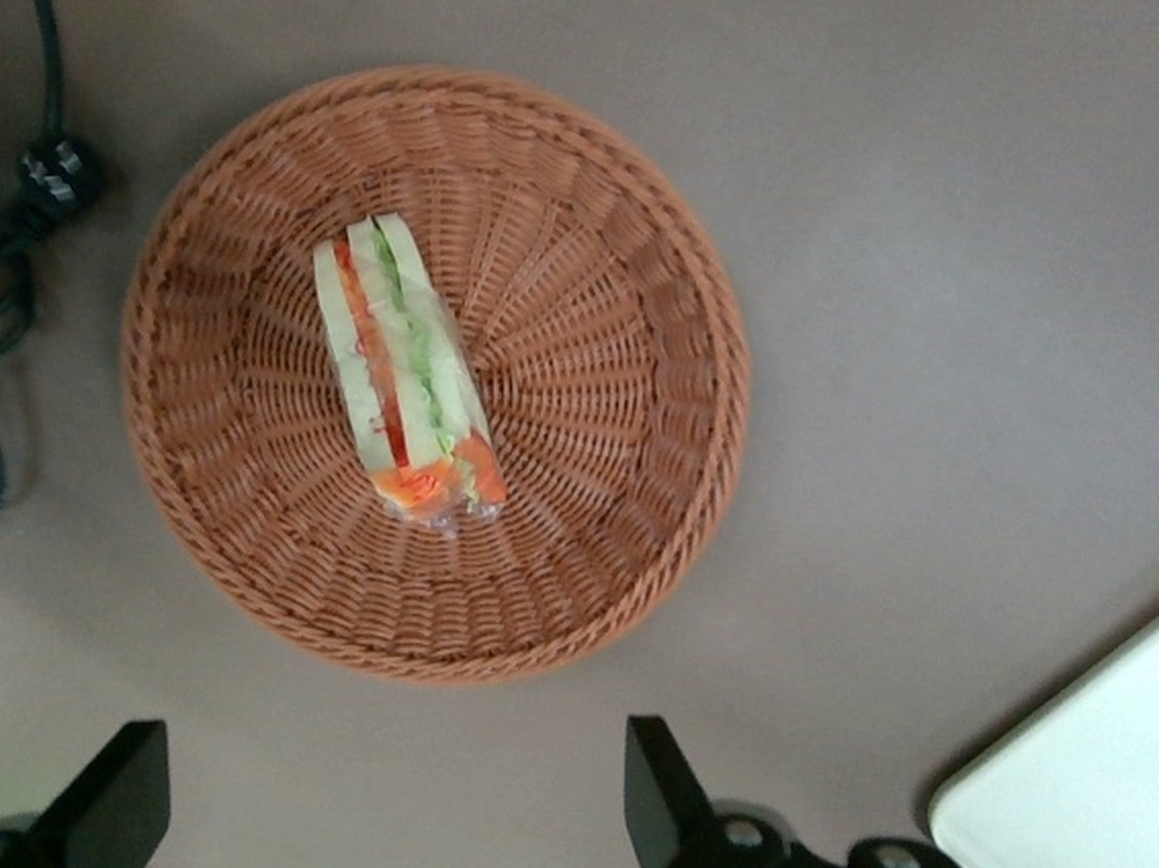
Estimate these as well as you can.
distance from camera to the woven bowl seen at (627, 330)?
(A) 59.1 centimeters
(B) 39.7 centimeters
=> B
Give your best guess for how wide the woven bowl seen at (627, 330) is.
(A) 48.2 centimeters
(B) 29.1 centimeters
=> B
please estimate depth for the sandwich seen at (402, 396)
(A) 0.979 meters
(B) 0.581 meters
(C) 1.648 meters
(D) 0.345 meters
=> D
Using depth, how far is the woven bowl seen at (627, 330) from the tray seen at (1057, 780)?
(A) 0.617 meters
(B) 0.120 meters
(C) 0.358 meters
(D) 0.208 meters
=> C
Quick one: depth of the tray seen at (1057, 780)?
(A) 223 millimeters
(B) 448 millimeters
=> B
